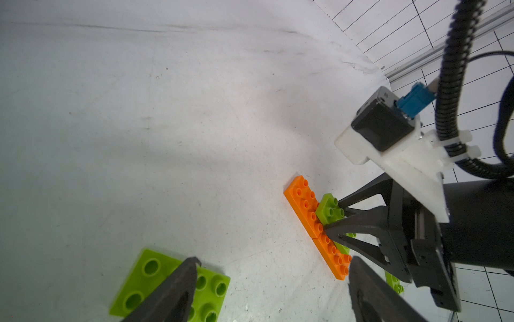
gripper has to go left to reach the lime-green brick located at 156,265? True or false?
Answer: true
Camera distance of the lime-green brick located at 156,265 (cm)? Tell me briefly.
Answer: About 10.8 centimetres.
